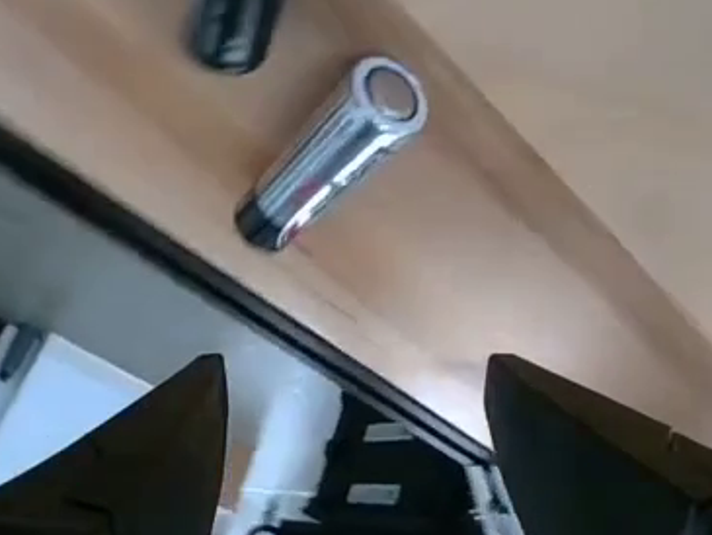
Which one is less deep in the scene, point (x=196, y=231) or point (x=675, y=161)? point (x=675, y=161)
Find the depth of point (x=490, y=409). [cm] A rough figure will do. 11
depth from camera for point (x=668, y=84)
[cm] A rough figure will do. 9
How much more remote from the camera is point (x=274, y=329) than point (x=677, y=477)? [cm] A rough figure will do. 12
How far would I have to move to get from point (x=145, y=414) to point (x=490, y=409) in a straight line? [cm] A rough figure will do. 6
